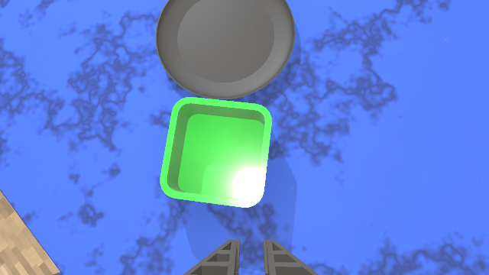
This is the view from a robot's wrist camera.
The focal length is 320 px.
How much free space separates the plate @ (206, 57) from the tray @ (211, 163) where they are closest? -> ~0.9cm
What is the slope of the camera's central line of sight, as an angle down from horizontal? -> ~79°
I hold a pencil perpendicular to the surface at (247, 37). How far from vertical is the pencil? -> ~0°
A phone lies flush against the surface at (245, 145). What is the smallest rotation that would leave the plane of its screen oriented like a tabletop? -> ~0°
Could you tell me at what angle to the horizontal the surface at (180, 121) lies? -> ~89°
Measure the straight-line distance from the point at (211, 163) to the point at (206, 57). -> ~11.5cm
